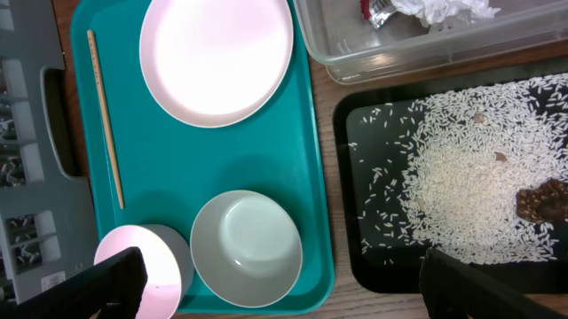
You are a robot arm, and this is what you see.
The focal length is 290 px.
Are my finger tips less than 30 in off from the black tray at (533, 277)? Yep
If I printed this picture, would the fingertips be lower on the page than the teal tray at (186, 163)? Yep
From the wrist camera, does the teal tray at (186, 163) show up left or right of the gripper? Left
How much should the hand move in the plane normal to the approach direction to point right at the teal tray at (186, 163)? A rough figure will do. 5 in left, 3 in down
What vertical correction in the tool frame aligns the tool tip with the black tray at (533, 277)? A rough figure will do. 5 in down
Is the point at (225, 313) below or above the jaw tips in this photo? Below
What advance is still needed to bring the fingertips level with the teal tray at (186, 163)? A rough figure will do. Approx. 10 in
